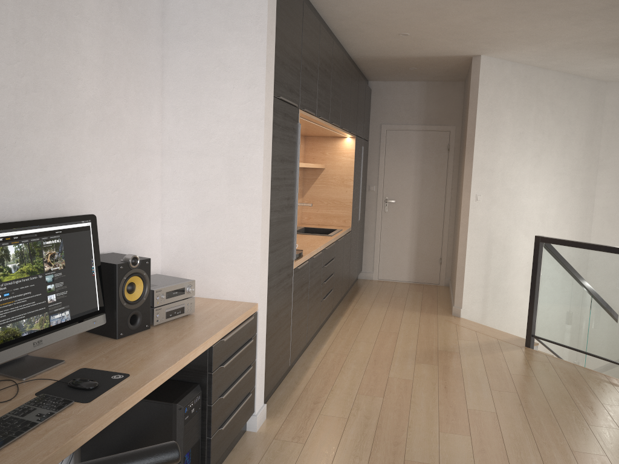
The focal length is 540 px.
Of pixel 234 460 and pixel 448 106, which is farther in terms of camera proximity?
pixel 448 106

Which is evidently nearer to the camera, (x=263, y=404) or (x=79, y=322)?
(x=79, y=322)

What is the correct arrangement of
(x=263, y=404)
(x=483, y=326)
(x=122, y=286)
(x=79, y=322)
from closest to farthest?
(x=79, y=322) < (x=122, y=286) < (x=263, y=404) < (x=483, y=326)

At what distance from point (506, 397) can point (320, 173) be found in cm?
337

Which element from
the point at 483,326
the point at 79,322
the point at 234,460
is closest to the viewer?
the point at 79,322

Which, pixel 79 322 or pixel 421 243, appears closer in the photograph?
pixel 79 322

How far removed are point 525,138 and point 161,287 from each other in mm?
4721

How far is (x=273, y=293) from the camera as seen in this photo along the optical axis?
128 inches

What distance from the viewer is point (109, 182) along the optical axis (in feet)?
8.37

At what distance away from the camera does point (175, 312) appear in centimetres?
259

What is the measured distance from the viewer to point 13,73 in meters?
1.94

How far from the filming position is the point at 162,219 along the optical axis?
3.06m

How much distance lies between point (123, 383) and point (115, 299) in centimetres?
51

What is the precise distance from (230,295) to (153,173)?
31.5 inches

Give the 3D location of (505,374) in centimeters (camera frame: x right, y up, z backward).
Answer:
(150, -109, -409)

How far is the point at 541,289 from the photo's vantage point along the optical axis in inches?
184

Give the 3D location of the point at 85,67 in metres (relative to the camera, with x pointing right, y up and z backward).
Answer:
(-0.97, 0.71, -2.33)

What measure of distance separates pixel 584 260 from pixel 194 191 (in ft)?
10.5

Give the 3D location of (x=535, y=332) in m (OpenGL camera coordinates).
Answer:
(2.01, -0.89, -4.76)

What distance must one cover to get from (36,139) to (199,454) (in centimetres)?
150

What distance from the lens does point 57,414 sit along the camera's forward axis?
1592 millimetres

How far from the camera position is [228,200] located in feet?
9.70

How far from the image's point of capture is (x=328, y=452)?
2.87 meters
